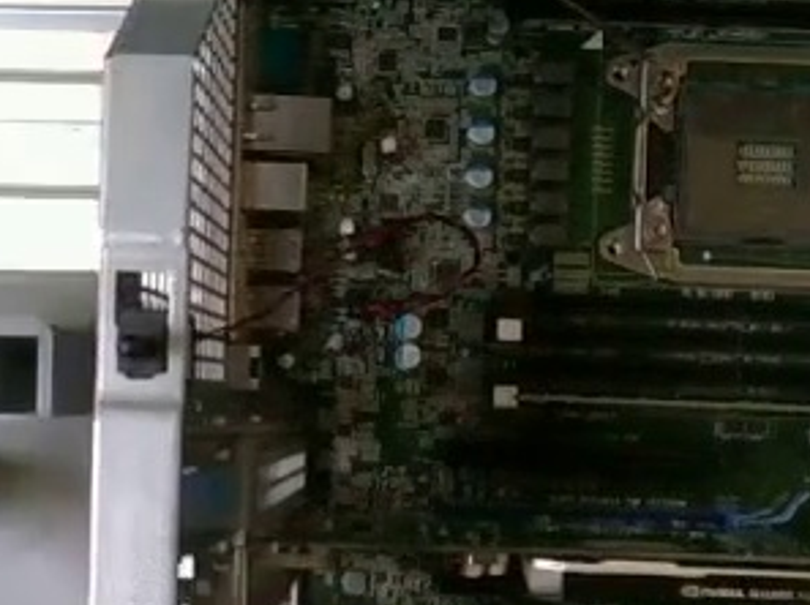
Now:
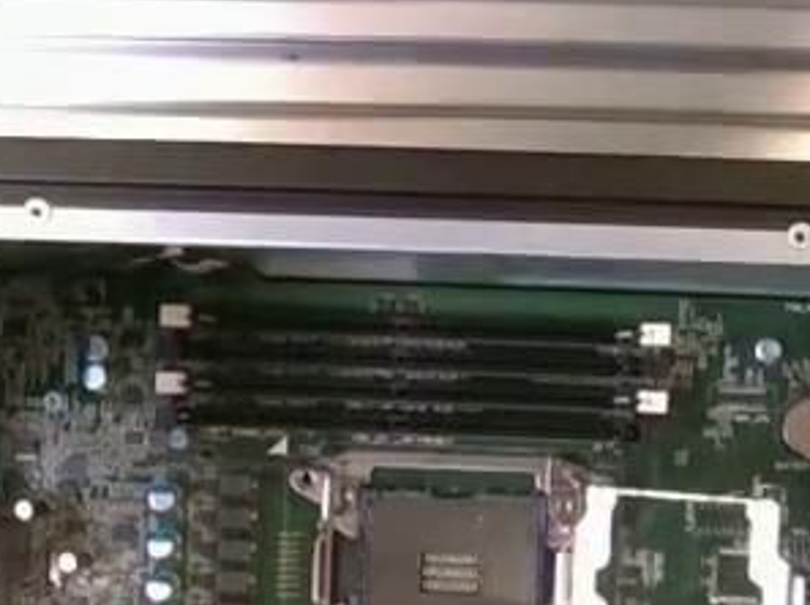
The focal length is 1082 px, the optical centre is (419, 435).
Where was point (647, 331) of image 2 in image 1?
out of view
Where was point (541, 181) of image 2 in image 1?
out of view
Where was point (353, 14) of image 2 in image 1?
out of view
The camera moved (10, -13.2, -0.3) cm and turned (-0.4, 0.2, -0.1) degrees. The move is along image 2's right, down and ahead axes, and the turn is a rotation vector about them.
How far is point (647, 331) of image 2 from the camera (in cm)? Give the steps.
In image 1: out of view, so can't triangulate
Estimated depth: about 32.8 cm
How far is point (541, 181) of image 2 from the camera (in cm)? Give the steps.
In image 1: out of view, so can't triangulate
Estimated depth: about 19.4 cm
